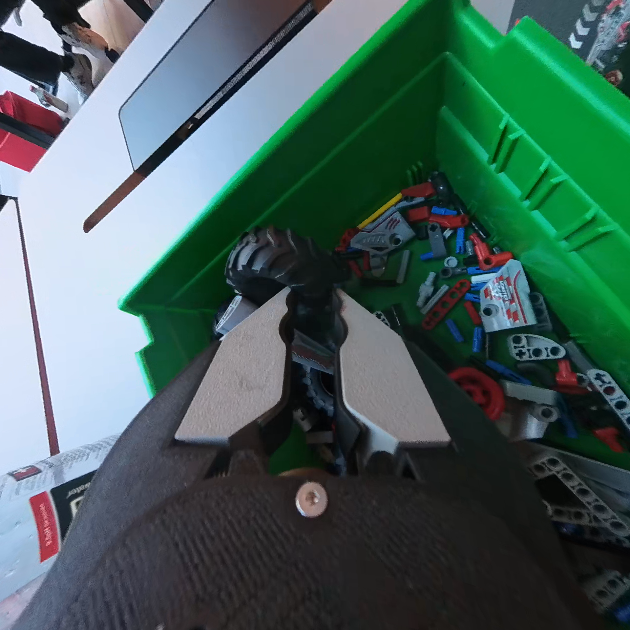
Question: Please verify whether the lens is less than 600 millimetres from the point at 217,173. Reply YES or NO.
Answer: YES

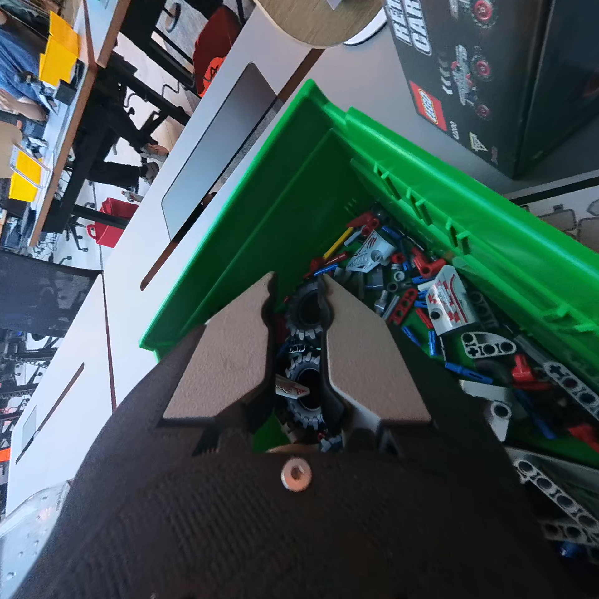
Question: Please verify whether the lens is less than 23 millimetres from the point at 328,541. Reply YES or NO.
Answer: NO

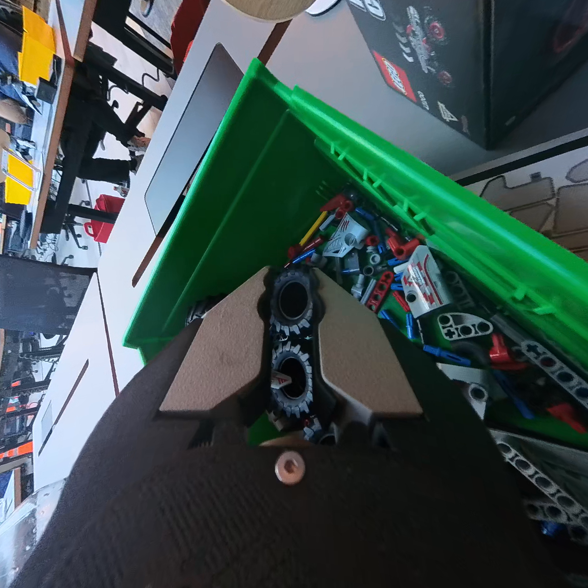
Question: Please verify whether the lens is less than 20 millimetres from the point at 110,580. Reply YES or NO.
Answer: NO

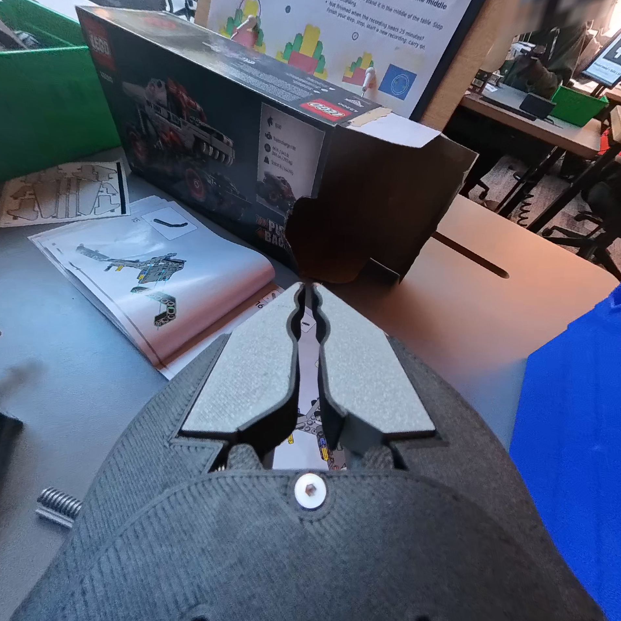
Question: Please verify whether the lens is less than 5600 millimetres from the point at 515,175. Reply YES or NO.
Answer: YES

